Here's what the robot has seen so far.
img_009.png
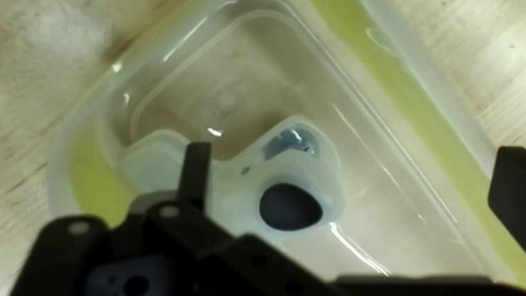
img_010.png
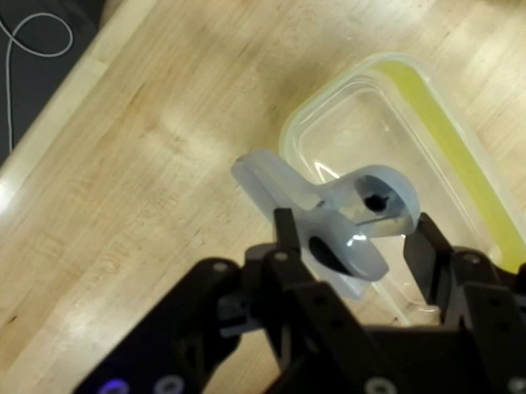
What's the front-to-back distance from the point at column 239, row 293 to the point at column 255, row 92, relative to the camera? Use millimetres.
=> 196 mm behind.
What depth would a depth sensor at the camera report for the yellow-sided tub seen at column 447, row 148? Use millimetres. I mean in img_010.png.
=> Roughly 328 mm from the viewpoint.
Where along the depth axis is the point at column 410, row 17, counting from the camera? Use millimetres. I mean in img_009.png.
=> I'd say 211 mm.
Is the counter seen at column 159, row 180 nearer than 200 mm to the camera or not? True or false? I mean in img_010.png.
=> false
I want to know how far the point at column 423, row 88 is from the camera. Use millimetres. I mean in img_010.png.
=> Looks like 313 mm.
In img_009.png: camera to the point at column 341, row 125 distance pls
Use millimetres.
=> 221 mm.
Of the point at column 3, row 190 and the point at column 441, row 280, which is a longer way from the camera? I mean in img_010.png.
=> That would be the point at column 3, row 190.
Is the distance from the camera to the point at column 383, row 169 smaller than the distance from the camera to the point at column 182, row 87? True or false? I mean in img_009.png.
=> false
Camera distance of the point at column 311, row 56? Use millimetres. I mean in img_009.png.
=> About 208 mm from the camera.
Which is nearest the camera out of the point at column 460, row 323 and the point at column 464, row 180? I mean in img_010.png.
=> The point at column 460, row 323 is nearer the lens.
